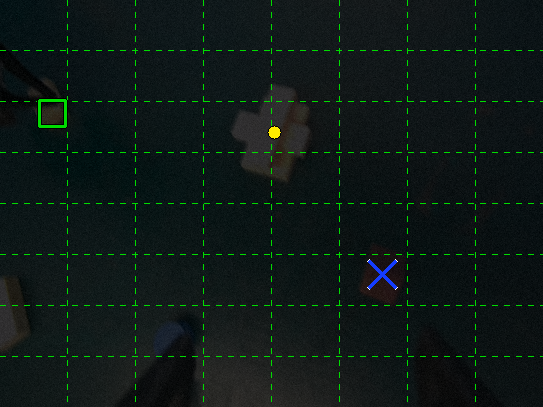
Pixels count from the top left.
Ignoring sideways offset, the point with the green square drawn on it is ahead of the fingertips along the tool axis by 29.0 cm.
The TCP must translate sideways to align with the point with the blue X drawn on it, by 7.4 cm to the right.
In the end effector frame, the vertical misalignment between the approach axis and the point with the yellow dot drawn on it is 0.3 cm up.
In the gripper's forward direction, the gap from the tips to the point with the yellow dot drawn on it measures 19.2 cm.
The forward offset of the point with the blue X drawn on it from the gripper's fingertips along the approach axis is 11.7 cm.
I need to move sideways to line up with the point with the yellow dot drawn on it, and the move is 1.4 cm to the left.
